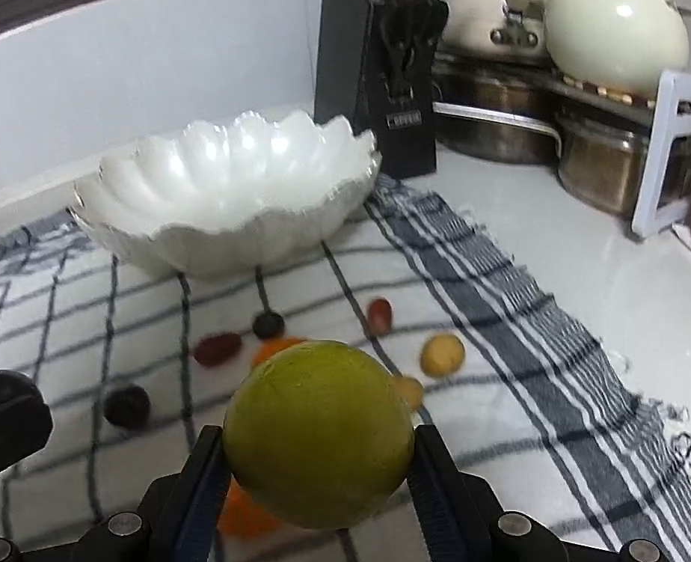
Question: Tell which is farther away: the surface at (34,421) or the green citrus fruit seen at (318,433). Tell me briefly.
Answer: That would be the surface at (34,421).

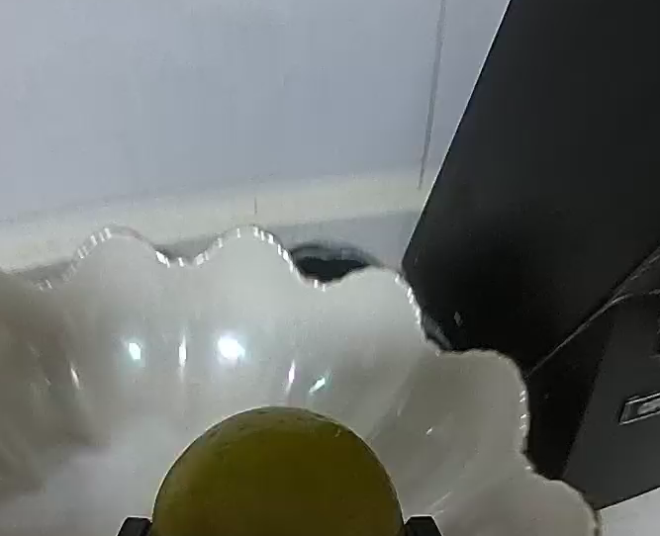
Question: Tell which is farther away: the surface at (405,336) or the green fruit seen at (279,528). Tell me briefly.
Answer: That would be the surface at (405,336).

